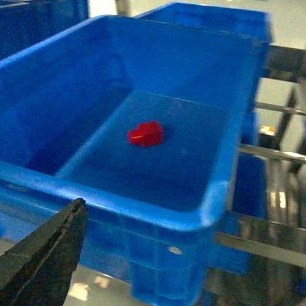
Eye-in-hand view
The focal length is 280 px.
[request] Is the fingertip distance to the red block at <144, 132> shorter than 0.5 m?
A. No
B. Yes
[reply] B. Yes
